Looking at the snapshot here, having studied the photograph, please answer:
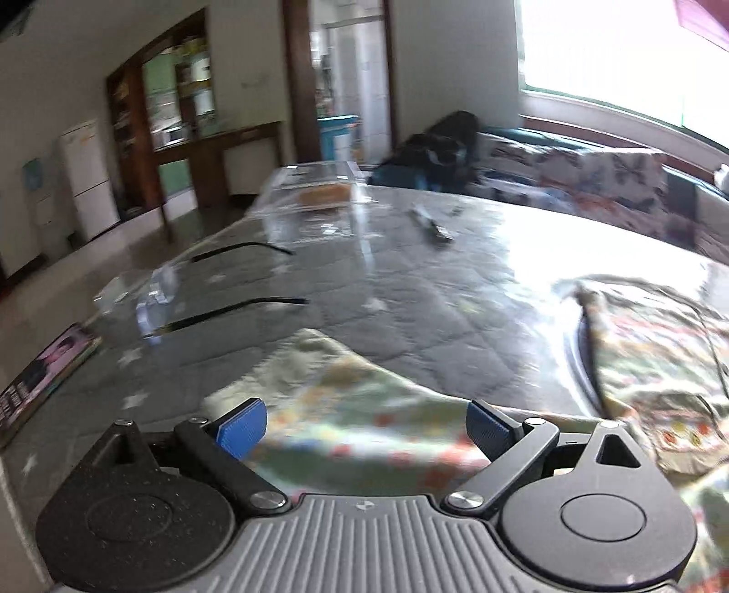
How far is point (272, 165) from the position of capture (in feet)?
8.152

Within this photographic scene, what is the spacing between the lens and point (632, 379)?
0.633ft

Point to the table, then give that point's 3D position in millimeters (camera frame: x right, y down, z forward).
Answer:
[410, 310], at (36, -8, 277)

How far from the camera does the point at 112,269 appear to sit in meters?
2.185

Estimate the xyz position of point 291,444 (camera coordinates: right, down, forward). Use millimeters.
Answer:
(-41, 68, 175)

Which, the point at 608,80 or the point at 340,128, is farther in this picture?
the point at 340,128

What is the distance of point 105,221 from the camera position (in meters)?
3.011

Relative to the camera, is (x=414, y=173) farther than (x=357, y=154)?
No

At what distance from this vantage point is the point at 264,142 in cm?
237.4

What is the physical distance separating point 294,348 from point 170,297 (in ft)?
0.610

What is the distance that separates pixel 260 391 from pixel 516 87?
2.144 meters

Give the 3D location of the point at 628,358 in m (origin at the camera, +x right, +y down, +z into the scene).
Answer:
(0.211, 0.030, 0.212)

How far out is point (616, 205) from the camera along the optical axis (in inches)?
52.44

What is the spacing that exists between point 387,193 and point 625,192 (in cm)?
160.5

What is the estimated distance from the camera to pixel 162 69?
99.47 inches

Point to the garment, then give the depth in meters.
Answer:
(656, 356), 0.208 meters

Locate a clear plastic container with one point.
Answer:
[318, 200]

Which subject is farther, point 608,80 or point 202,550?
point 608,80

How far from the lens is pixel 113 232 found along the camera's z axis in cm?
302.9

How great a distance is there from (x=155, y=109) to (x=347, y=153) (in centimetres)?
254.3
